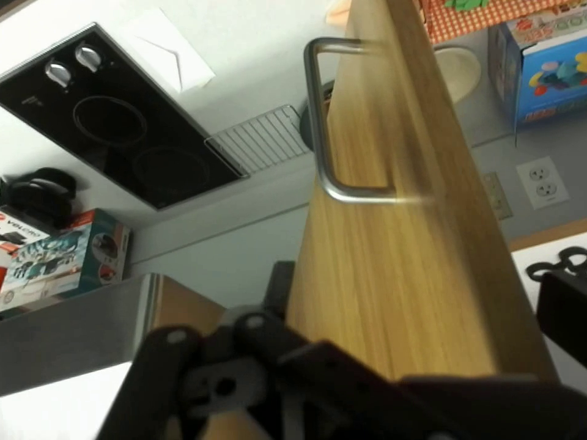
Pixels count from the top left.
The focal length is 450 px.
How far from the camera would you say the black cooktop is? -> 892 mm
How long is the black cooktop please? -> 470 mm
